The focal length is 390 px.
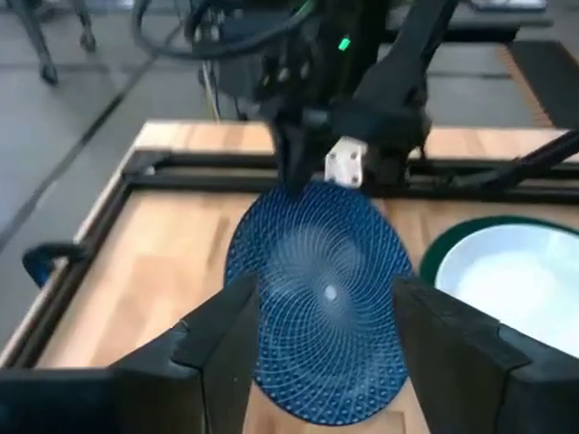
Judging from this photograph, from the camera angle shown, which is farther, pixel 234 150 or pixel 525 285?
pixel 234 150

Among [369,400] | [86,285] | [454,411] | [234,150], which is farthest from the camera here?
[234,150]

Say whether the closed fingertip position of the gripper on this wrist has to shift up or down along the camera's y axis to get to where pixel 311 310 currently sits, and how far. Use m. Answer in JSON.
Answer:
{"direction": "down", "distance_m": 0.062}

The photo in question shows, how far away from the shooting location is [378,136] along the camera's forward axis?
0.28 meters

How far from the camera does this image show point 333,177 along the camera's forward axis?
0.54 m

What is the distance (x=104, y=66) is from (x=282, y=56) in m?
2.99

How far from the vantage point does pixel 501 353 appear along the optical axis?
0.204ft

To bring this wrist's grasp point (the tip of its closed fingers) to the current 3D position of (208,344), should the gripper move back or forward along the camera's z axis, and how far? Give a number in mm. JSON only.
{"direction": "back", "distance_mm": 44}

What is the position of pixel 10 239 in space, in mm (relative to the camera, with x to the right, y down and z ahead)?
(-1195, 95, 1661)

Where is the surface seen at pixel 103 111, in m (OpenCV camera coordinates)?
(-1.130, -0.640, 2.366)

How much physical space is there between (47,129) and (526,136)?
2431mm

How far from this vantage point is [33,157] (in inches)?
81.16

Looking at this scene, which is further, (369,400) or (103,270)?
(103,270)

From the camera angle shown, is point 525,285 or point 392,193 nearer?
point 525,285

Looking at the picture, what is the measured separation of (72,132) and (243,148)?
2.01 meters

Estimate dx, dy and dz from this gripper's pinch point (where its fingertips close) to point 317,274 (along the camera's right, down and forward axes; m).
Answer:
(0.015, 0.033, 0.250)

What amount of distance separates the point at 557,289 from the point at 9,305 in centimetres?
169.0

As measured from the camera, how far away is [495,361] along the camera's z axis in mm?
61

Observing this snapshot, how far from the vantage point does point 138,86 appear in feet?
8.44

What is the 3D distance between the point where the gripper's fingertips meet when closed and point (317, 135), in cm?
22.1

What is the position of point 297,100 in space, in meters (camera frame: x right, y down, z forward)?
(0.006, -0.089, 0.299)

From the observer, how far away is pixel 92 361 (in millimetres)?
384

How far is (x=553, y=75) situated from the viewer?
2439 mm

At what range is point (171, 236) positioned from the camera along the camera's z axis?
500 millimetres

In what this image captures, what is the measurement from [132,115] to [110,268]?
2104 mm

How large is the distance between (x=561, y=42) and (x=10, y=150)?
3.63 meters

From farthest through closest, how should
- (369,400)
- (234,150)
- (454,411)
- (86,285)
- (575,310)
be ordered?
(234,150), (86,285), (575,310), (369,400), (454,411)
